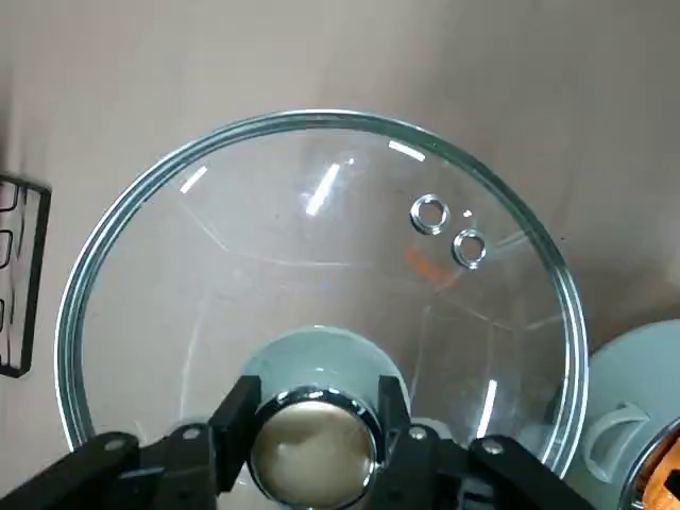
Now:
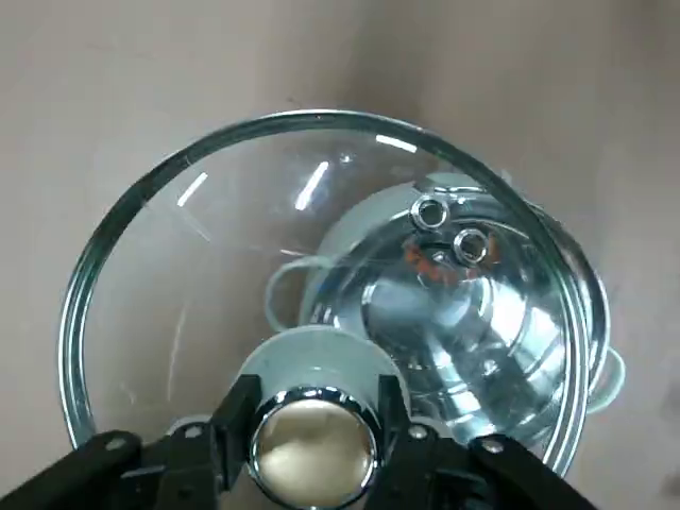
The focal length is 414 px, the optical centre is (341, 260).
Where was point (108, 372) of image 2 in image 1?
hidden
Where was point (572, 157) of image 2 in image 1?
out of view
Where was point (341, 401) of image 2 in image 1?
moved
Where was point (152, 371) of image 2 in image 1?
hidden
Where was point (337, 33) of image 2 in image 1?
[613, 183]
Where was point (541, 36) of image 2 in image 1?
out of view
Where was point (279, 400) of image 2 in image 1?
moved
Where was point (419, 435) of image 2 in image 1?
on the gripper
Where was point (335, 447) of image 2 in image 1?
moved
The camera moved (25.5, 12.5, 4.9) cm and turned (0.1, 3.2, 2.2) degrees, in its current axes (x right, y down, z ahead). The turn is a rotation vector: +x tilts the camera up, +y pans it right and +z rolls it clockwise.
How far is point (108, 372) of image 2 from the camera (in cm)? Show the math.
Match in image 1: hidden, so can't triangulate
Depth by eye ≈ 36.8 cm
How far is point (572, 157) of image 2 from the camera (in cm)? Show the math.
Match in image 1: out of view, so can't triangulate
Depth by eye ≈ 42.0 cm
